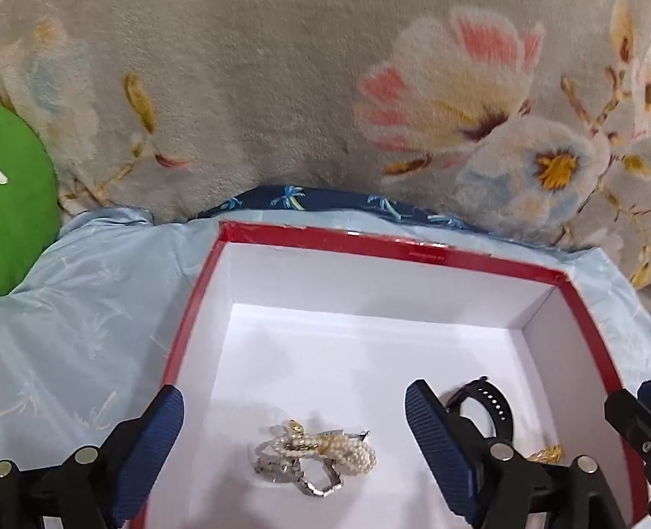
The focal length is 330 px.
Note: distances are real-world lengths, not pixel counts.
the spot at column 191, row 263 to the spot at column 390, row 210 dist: 8.6 in
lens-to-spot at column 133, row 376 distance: 8.8 in
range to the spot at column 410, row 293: 11.3 in
